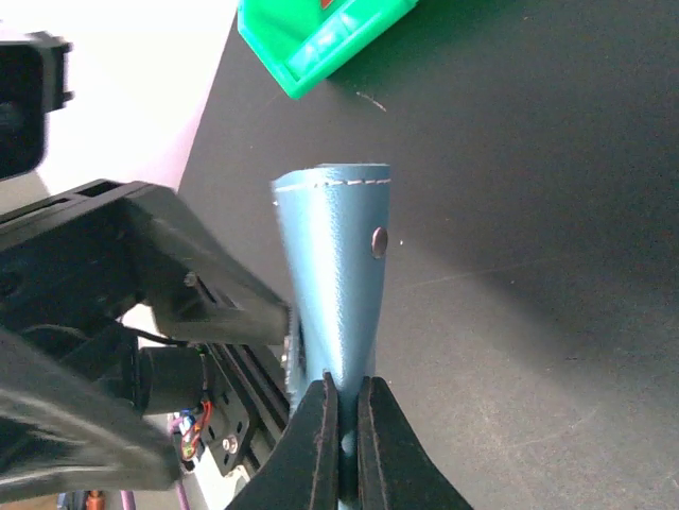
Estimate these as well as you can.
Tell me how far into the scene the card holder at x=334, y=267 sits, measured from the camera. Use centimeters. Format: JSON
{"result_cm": 8.0}
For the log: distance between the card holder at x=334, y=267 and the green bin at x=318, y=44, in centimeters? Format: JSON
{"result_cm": 26.6}
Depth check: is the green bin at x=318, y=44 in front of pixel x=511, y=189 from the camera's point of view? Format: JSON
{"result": false}
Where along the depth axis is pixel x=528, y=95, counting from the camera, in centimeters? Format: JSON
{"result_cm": 21.8}
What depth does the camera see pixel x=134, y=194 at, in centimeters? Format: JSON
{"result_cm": 15.9}
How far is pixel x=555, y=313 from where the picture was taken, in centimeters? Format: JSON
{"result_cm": 19.2}
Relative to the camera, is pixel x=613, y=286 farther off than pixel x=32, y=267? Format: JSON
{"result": true}
